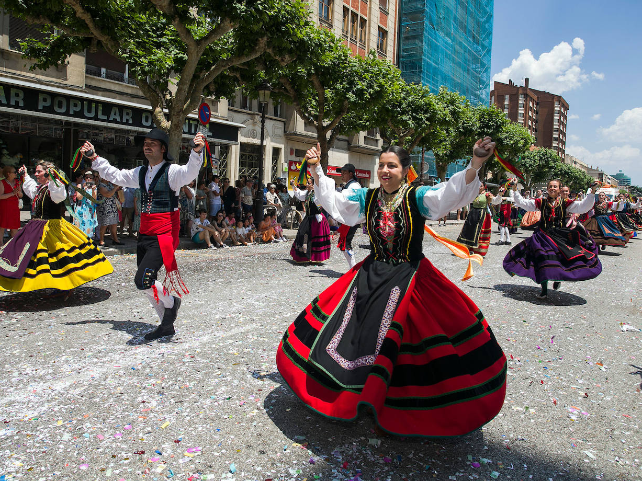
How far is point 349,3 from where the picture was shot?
3223cm

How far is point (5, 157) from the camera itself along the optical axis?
14900mm

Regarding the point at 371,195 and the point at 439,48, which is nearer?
the point at 371,195

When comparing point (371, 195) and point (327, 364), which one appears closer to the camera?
point (327, 364)

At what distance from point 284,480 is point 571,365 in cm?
323

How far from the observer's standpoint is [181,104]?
37.8ft

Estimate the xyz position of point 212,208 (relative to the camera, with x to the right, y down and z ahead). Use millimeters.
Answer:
(-3064, -890, 13829)

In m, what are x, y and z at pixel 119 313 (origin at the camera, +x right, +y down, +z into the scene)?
(-2.33, 0.84, 5.66)

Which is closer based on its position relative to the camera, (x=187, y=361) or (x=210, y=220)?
(x=187, y=361)

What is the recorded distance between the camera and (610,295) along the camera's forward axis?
8.33 metres

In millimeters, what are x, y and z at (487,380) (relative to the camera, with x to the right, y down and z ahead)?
(970, 816, 2862)

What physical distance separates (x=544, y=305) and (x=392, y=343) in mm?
5293

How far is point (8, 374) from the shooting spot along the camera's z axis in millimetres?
3754

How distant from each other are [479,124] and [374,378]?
33884mm

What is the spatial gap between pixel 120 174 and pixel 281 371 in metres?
3.00

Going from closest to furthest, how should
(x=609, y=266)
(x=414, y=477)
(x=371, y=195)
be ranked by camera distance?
1. (x=414, y=477)
2. (x=371, y=195)
3. (x=609, y=266)

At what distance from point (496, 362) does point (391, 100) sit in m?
18.5

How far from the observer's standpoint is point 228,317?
5.61m

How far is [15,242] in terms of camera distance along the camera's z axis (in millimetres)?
5838

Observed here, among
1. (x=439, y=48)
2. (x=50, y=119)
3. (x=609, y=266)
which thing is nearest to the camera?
(x=609, y=266)

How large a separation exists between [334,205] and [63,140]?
50.3 ft

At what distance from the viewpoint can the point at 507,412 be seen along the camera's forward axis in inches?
137

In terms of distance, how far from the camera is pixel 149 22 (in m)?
13.1
